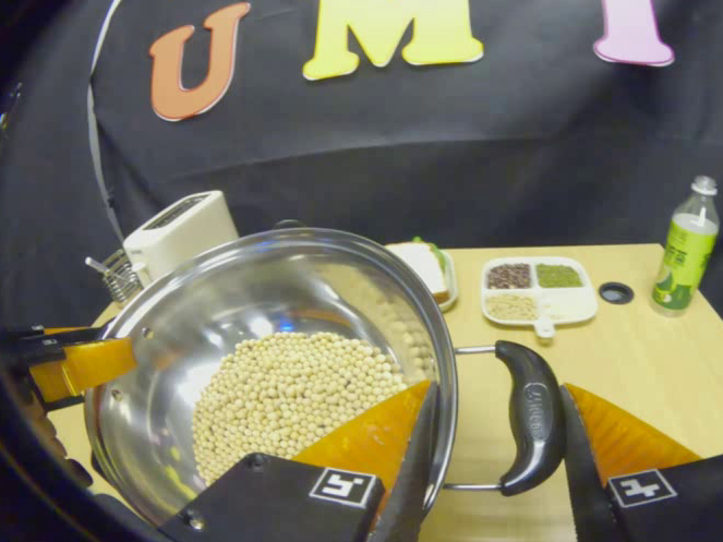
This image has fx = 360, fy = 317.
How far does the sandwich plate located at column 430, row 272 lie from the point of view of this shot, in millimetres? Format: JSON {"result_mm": 499}
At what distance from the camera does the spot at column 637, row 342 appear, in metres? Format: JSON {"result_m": 0.313}
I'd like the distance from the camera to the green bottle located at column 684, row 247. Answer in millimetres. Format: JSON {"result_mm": 274}
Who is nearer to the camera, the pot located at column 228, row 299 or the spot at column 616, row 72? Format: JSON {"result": "pot located at column 228, row 299"}
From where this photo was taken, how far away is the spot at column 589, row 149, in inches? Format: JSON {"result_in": 20.9}
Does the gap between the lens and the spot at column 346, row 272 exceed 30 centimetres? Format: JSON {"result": false}
